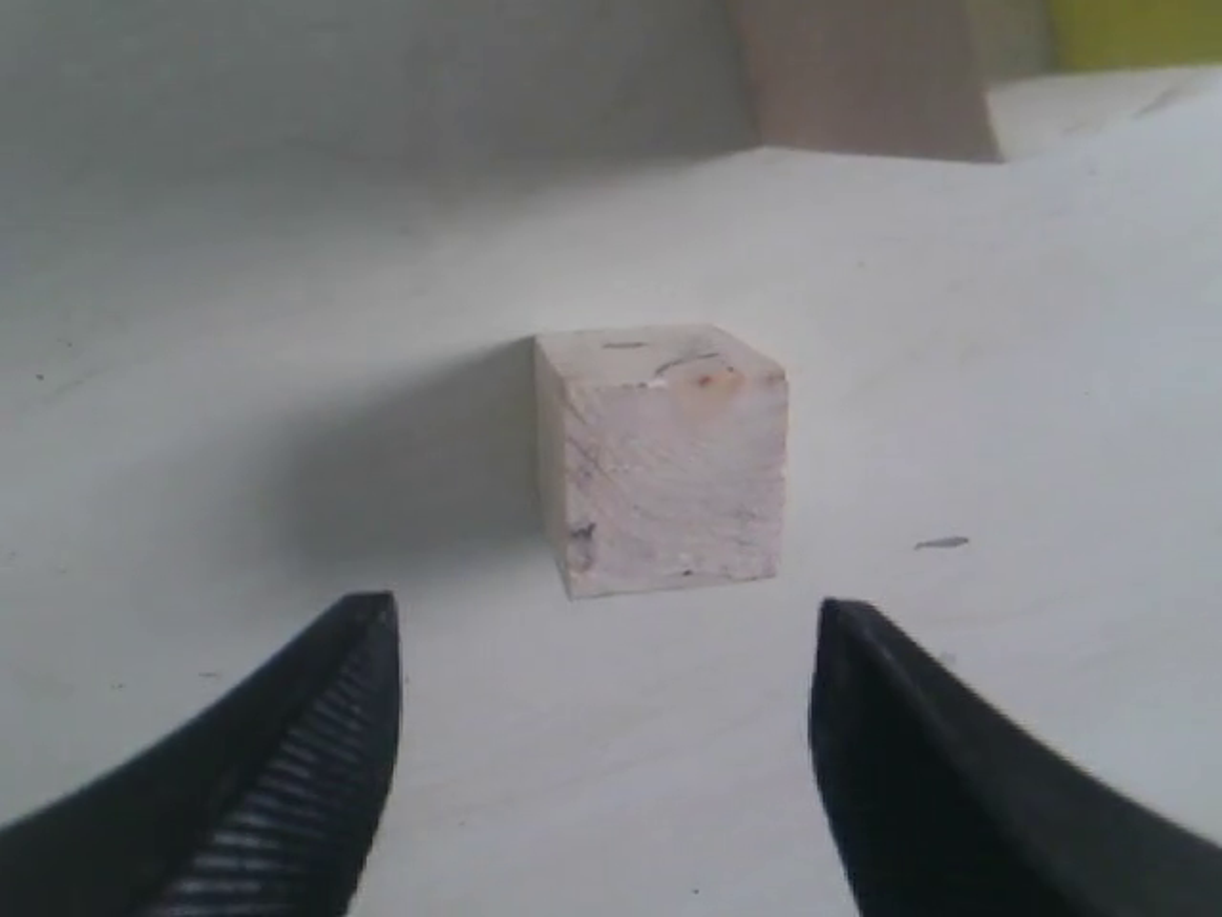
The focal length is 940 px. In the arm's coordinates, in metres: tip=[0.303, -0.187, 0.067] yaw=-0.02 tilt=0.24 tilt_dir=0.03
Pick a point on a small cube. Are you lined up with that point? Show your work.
Small cube: pixel (663, 421)
Where the gripper would land: (554, 512)
Offset right in the image ≈ 0.019 m
Offset up in the image ≈ 0.015 m
Image right, in the arm's axes = (cos(yaw), sin(yaw)) = (cos(-0.02), sin(-0.02)) = (1.000, -0.020)
Image up, in the arm's axes = (-sin(yaw), cos(yaw)) = (0.020, 1.000)
Move = offset right × image right + offset up × image up = 0.019 × (1.000, -0.020) + 0.015 × (0.020, 1.000) = (0.019, 0.015) m
New position = tip + move = (0.303, -0.187) + (0.019, 0.015) = (0.322, -0.172) m
Length of the move = √(0.019² + 0.015²) = 0.024 m
Lined up (within 0.02 m)? 0.024 ≥ 0.02, so no
